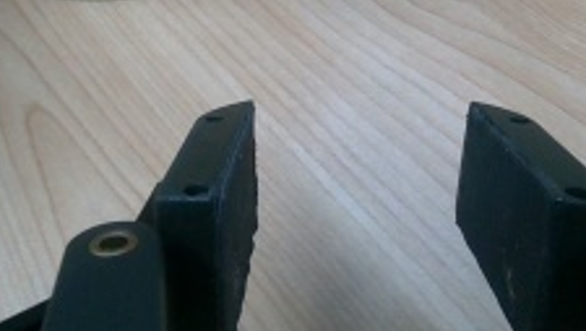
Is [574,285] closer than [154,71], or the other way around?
[574,285]

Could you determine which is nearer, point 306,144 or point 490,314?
point 490,314

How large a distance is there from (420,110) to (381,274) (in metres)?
0.050

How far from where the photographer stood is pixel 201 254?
2.86 inches

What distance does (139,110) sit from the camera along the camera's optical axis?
0.547 ft

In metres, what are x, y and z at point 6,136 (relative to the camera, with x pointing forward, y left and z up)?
(0.165, 0.083, 0.008)

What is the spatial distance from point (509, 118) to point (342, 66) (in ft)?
0.277

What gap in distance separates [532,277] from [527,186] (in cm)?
1.2

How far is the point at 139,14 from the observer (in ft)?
0.625

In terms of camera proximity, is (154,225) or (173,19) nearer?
(154,225)

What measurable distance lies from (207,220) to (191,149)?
16 millimetres

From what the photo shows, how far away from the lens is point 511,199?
82mm

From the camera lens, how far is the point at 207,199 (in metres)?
0.071

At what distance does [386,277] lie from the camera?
5.23 inches

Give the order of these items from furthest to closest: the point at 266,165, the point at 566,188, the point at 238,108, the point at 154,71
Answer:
the point at 154,71
the point at 266,165
the point at 238,108
the point at 566,188

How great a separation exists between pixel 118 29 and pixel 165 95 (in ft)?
0.118

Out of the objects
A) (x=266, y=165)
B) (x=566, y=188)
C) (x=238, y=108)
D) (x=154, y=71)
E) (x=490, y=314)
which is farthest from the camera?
(x=154, y=71)

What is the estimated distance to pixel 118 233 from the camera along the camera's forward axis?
7.1cm

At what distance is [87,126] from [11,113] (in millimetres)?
25

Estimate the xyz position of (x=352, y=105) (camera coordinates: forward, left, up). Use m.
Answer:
(0.161, -0.017, 0.017)

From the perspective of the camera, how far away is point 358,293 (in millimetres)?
131

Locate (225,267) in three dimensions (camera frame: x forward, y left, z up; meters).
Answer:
(0.075, 0.009, -0.013)

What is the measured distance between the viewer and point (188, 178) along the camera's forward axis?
0.248ft
